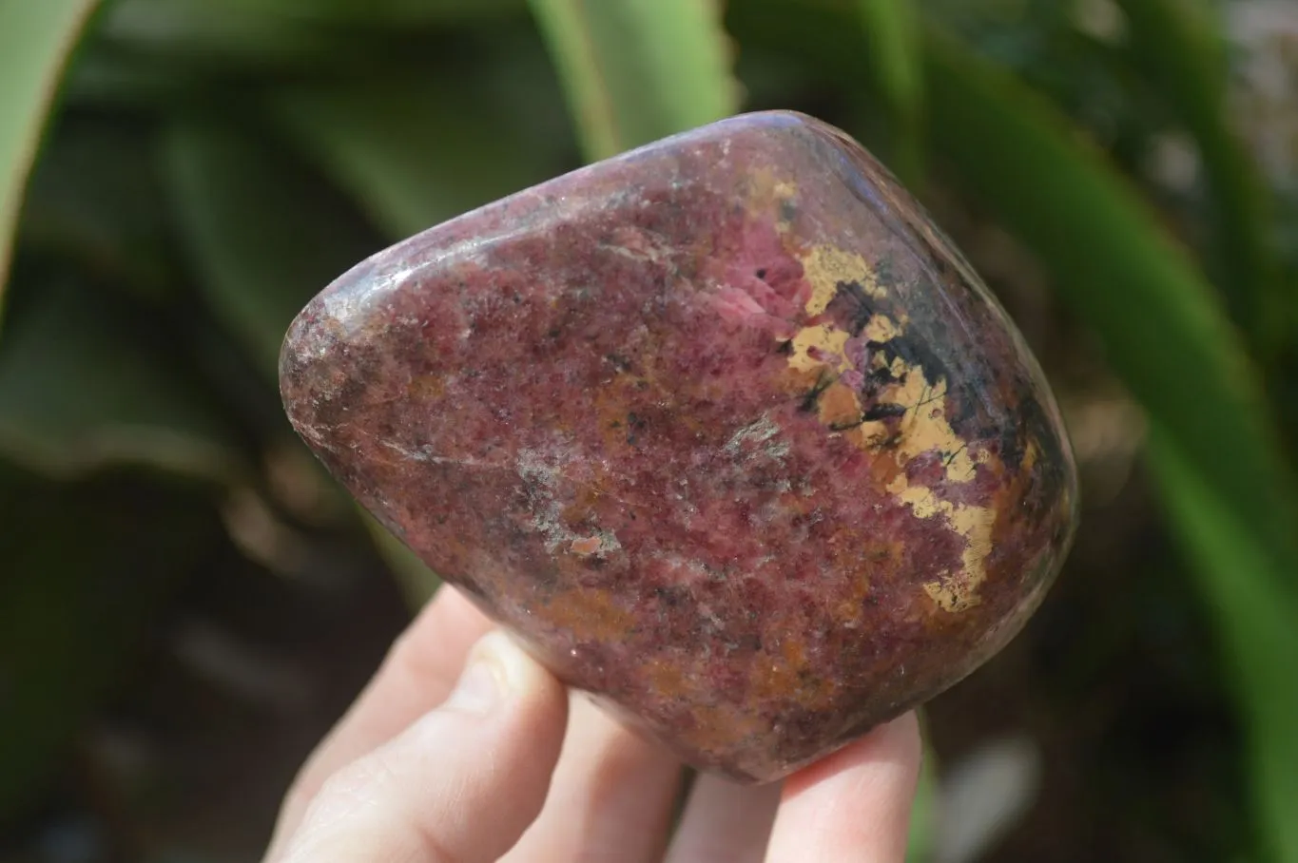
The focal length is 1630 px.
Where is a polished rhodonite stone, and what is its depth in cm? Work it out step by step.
Position in the image: (703, 437)
Edge pixels: (306, 308), (1066, 547)
Apparent size = sqrt((1066 - 306)^2 + (547 - 308)^2) = 797 px
True size ≈ 9.4 cm
Depth = focal length * true size / apparent size = 1630 * 9.4 / 797 = 19.2 cm
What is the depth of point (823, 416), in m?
0.190
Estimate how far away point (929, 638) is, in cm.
19.6
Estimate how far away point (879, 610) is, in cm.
19.4
